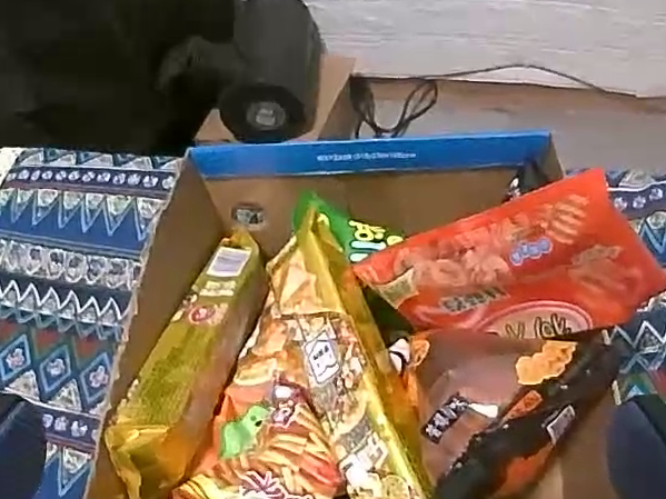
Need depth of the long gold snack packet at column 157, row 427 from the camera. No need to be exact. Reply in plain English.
Measured from the camera, the long gold snack packet at column 157, row 427 is 29 cm away.
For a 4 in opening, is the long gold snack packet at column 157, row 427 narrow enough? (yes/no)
yes
